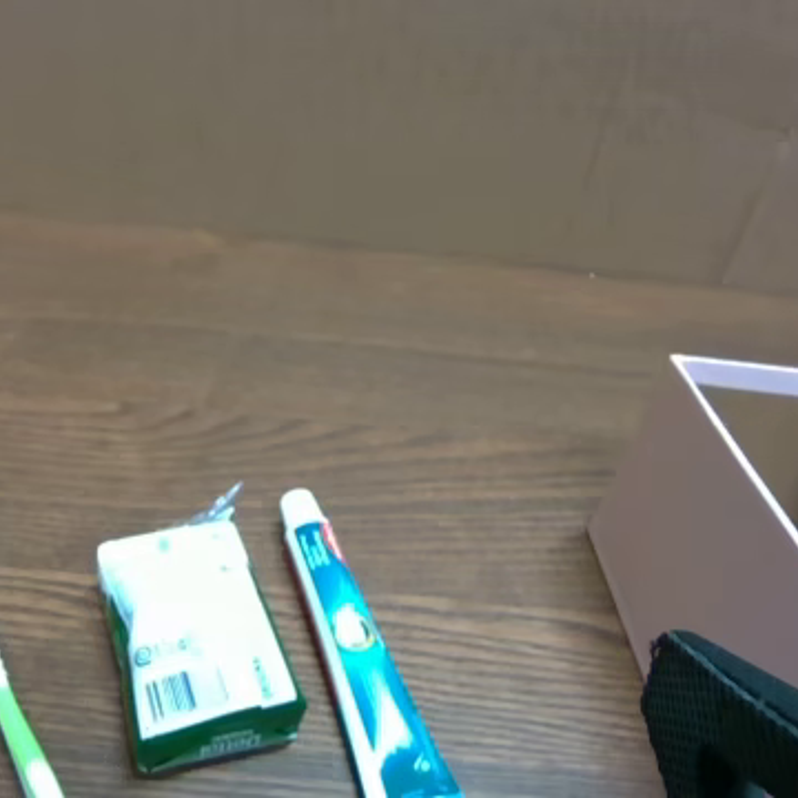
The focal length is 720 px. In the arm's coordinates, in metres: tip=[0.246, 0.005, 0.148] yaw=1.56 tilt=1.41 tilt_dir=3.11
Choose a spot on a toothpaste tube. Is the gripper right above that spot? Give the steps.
Toothpaste tube: pixel (364, 679)
Where the gripper would land: below the picture
Offset right in the picture: about 0.041 m
Offset up in the picture: about 0.093 m
Picture right, in the arm's axes = (cos(yaw), sin(yaw)) = (cos(1.56), sin(1.56)) = (0.011, 1.000)
Picture up, in the arm's axes = (-sin(yaw), cos(yaw)) = (-1.000, 0.011)
Move = offset right * picture right + offset up * picture up = 0.041 * (0.011, 1.000) + 0.093 * (-1.000, 0.011) = (-0.093, 0.042) m
Goal = tip + move = (0.246, 0.005) + (-0.093, 0.042) = (0.153, 0.047) m
Length of the move = sqrt((-0.093)^2 + 0.042^2) = 0.102 m
Lined up (within 0.02 m)? 0.102 >= 0.02, so no
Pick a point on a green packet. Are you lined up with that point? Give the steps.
Green packet: pixel (216, 706)
Where the gripper would land: below the picture
Offset right in the picture: about -0.011 m
Offset up in the picture: about 0.072 m
Picture right, in the arm's axes = (cos(yaw), sin(yaw)) = (cos(1.56), sin(1.56)) = (0.011, 1.000)
Picture up, in the arm's axes = (-sin(yaw), cos(yaw)) = (-1.000, 0.011)
Move = offset right * picture right + offset up * picture up = -0.011 * (0.011, 1.000) + 0.072 * (-1.000, 0.011) = (-0.072, -0.010) m
Goal = tip + move = (0.246, 0.005) + (-0.072, -0.010) = (0.174, -0.005) m
Length of the move = sqrt((-0.072)^2 + (-0.010)^2) = 0.073 m
Lined up (within 0.02 m)? 0.073 >= 0.02, so no
